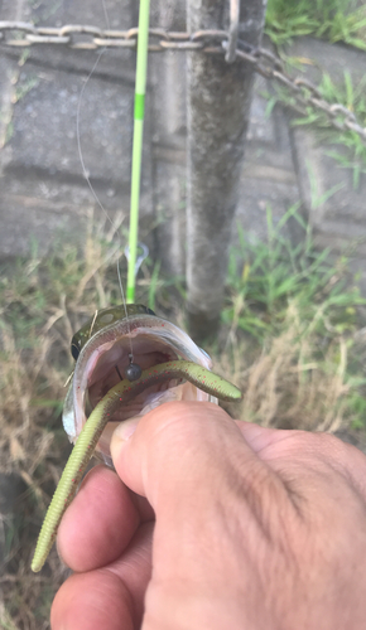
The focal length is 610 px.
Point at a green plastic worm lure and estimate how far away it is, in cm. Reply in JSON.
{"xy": [120, 393], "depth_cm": 19.9}
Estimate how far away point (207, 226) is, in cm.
26.8
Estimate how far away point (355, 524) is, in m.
0.156
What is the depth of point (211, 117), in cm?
21.2
